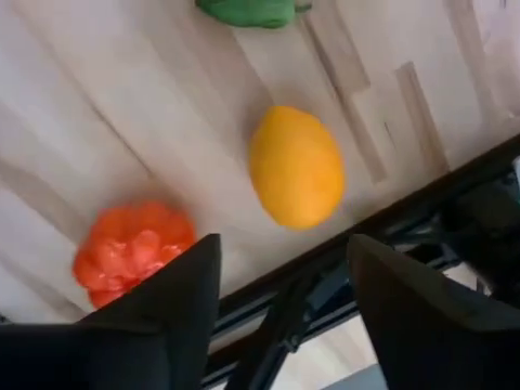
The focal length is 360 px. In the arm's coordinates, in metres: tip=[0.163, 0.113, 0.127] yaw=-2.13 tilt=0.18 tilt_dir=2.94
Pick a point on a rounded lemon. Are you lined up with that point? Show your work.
Rounded lemon: at (294, 166)
Going straight down, the gripper lands at: (268, 132)
Offset right in the picture ≈ 0.012 m
Offset up in the picture ≈ -0.014 m
Picture right, in the arm's axes = (cos(yaw), sin(yaw)) = (cos(-2.13), sin(-2.13)) = (-0.531, -0.848)
Picture up, in the arm's axes = (-sin(yaw), cos(yaw)) = (0.848, -0.531)
Move = offset right × picture right + offset up × picture up = 0.012 × (-0.531, -0.848) + (-0.014) × (0.848, -0.531) = (-0.018, -0.003) m
Target = tip + move = (0.163, 0.113) + (-0.018, -0.003) = (0.145, 0.110) m
Length of the move = √((-0.018)² + (-0.003)²) = 0.018 m
Lined up (within 0.02 m)? 0.018 < 0.02, so yes
